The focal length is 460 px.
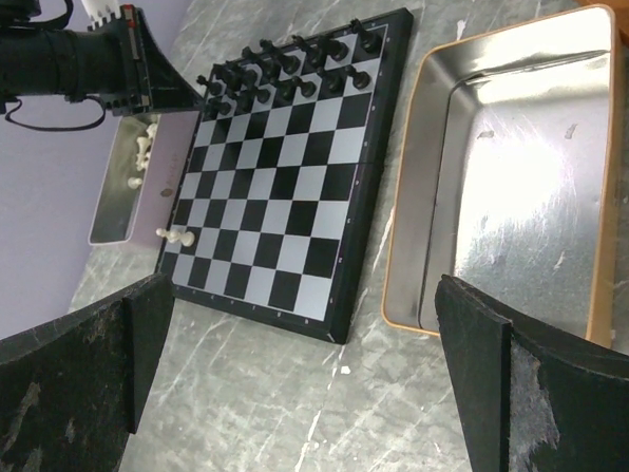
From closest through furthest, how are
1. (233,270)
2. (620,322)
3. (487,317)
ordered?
(487,317) < (620,322) < (233,270)

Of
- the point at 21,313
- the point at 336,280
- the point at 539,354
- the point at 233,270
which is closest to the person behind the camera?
the point at 539,354

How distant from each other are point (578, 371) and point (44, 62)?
449 millimetres

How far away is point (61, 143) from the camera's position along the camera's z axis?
65.7cm

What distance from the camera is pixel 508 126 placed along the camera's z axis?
309 millimetres

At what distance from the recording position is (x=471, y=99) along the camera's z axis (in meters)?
0.33

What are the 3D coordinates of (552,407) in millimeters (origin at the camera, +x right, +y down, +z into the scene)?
(39, 28, 74)

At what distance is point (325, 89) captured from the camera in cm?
42.2

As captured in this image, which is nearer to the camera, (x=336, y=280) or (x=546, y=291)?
(x=546, y=291)

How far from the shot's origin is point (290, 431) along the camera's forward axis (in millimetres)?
365

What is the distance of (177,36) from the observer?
705 mm

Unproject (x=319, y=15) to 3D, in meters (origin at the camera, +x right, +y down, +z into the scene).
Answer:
(0.005, -0.235, 0.483)

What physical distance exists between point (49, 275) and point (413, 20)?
616 mm

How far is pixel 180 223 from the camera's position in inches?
20.58

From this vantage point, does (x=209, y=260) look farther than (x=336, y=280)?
Yes

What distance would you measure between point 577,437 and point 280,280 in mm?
333

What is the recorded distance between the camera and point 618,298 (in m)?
0.24

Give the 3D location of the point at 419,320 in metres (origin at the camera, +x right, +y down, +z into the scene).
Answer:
(0.071, 0.057, 0.308)

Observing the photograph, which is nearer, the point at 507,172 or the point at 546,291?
the point at 546,291

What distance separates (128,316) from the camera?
11.7cm

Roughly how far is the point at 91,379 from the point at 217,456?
355 millimetres

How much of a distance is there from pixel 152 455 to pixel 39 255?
0.37 meters

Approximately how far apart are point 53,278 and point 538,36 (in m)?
0.70
